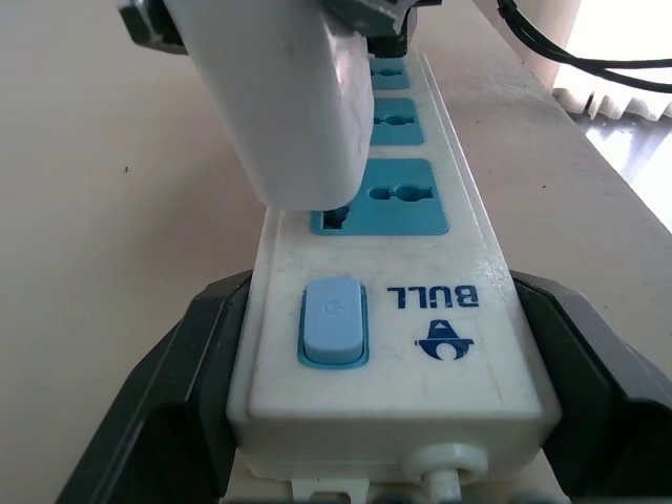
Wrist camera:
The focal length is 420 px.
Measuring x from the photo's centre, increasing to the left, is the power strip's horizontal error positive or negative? negative
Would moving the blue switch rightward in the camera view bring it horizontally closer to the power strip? yes
